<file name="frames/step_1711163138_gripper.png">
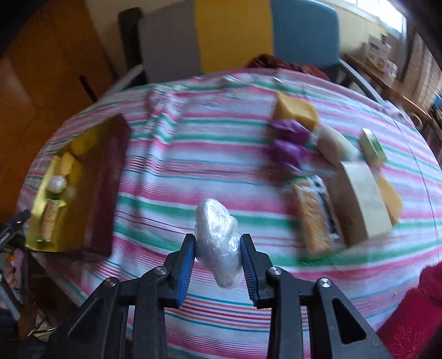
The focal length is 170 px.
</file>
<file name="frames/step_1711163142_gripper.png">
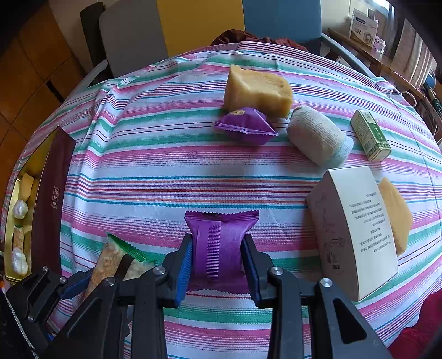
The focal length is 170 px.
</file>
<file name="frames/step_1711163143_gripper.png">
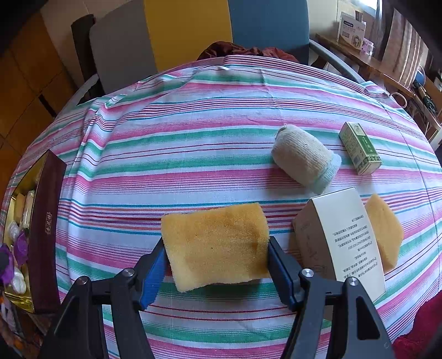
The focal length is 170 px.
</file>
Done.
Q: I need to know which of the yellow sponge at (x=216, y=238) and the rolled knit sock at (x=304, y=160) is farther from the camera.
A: rolled knit sock
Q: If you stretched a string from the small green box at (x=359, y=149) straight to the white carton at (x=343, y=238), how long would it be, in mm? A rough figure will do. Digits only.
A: 142
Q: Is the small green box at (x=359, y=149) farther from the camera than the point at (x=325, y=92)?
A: No.
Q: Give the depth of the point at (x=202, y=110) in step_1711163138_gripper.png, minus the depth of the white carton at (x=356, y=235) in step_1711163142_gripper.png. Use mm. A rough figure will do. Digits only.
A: 235
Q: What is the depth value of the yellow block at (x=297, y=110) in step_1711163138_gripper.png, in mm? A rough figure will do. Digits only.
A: 229
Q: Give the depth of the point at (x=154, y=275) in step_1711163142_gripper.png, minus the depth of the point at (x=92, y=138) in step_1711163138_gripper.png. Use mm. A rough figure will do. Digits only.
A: -241
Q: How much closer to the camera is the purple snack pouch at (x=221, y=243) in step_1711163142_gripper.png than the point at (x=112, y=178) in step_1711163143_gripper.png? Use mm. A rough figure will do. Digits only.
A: 90
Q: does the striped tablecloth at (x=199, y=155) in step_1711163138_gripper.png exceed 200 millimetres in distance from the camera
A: Yes.
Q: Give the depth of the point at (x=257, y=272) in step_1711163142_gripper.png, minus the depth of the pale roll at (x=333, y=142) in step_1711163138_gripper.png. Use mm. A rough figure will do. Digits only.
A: -121
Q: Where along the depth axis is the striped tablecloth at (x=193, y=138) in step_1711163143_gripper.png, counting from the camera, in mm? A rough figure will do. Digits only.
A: 210
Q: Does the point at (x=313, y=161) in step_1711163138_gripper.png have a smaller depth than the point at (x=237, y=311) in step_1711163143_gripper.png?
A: No.
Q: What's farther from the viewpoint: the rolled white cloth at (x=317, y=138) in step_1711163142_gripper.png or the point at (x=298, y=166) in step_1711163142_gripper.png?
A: point at (x=298, y=166) in step_1711163142_gripper.png
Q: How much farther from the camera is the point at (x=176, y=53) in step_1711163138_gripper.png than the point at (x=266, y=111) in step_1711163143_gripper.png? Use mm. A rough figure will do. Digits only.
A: 467
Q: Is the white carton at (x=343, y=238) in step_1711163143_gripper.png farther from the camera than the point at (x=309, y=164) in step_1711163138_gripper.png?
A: No.
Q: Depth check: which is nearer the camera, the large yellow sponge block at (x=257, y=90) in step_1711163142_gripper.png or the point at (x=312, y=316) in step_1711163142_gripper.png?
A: point at (x=312, y=316) in step_1711163142_gripper.png
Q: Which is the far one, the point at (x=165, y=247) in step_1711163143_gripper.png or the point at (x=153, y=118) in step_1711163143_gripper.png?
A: point at (x=153, y=118) in step_1711163143_gripper.png
